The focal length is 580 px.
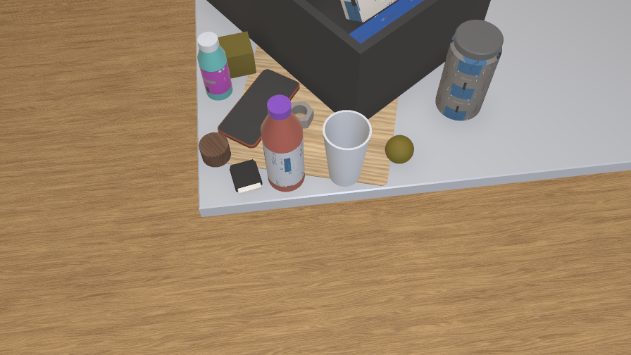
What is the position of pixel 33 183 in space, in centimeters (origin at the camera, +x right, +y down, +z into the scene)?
(-90.7, 1.9, 186.8)

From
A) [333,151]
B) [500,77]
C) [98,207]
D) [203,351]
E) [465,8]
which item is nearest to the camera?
[333,151]

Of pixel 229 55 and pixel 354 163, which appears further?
pixel 229 55

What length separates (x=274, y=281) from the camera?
5.542ft

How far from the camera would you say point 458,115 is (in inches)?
35.40

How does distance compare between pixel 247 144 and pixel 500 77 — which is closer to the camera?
pixel 247 144

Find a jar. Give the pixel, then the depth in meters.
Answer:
(469,69), 0.812 meters

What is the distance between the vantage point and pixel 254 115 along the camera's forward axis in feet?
3.004

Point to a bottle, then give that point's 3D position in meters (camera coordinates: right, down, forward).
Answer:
(283, 145), at (-0.041, -0.041, 0.750)

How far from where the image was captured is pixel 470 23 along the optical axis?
2.677ft

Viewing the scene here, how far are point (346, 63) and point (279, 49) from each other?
0.181m

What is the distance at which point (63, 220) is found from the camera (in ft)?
5.898

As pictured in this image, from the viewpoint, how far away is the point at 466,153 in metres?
0.887

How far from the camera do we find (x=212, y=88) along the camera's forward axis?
3.013 ft

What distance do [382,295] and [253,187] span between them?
92.4 cm

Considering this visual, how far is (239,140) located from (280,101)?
0.189 m

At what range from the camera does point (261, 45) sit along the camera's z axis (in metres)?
0.992

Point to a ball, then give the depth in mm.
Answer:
(399,149), 843 mm

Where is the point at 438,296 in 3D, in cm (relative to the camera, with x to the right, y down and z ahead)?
(35.1, 34.1, 166.0)

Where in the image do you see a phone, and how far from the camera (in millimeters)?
(255, 108), 923 millimeters

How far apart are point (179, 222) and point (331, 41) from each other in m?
1.130
